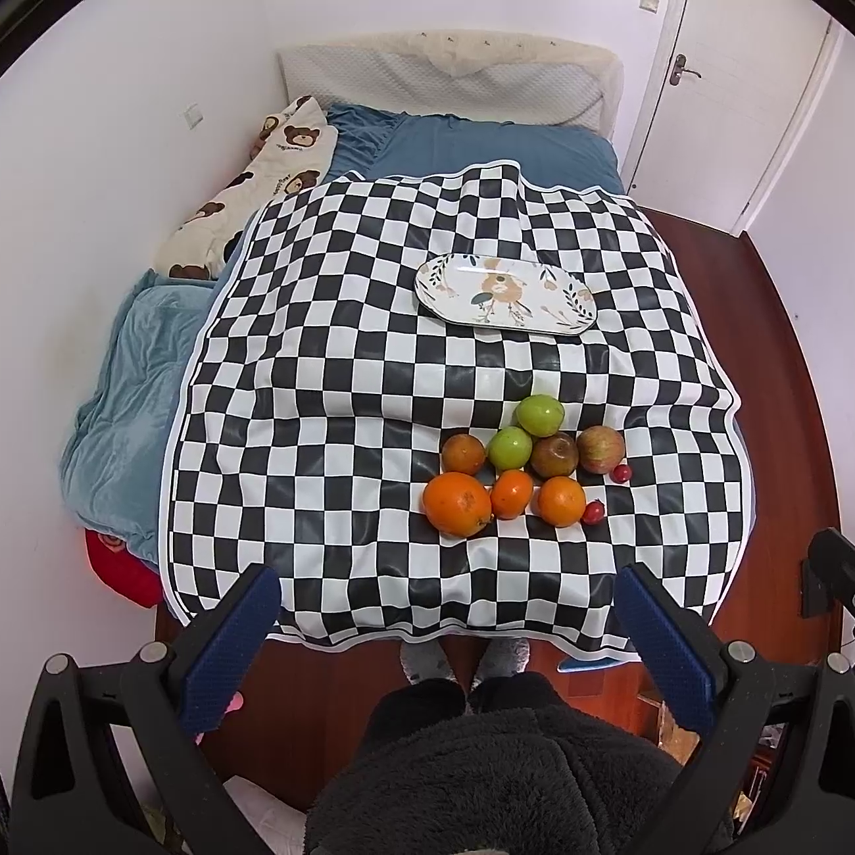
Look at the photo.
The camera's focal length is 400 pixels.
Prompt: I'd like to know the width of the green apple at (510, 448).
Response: The green apple at (510, 448) is approximately 5.9 cm in width.

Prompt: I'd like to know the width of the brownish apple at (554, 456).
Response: The brownish apple at (554, 456) is approximately 6.4 cm in width.

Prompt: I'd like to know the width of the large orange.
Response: The large orange is approximately 8.4 cm in width.

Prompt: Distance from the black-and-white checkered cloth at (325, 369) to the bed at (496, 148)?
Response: distance from the bed to the black-and-white checkered cloth is roughly 137.9 cm

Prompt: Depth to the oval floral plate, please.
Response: Measured from the camera, the oval floral plate is 57.6 cm away.

